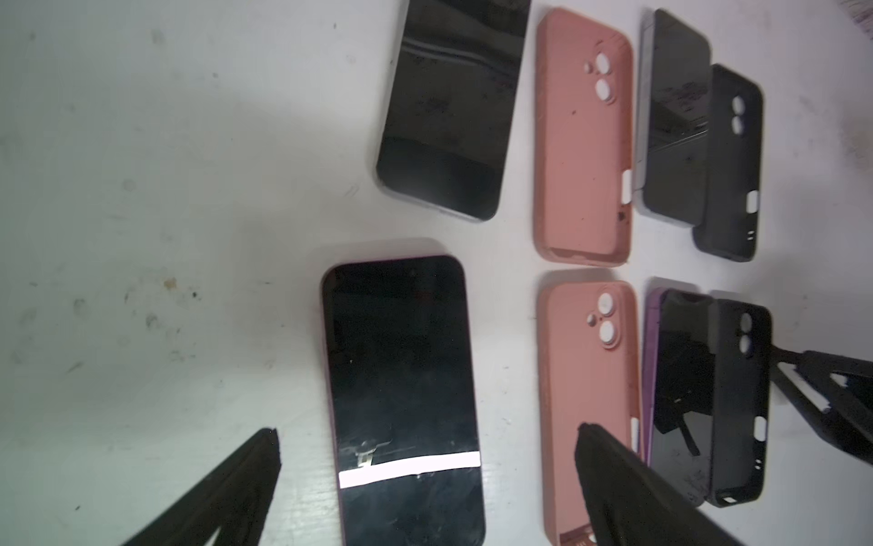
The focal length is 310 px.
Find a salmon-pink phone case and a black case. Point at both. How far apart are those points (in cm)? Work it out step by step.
Salmon-pink phone case: pixel (583, 123), depth ≈ 20.4 cm
Black case: pixel (725, 234), depth ≈ 25.7 cm
Offset across the image ≈ 15.9 cm
Depth offset = 25.7 - 20.4 = 5.3 cm
Total distance = √(offset across the image² + depth offset²) = √(15.9² + 5.3²) = 16.8 cm
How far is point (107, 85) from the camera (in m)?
0.12
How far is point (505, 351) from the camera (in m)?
0.18
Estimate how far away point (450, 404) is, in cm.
15.6
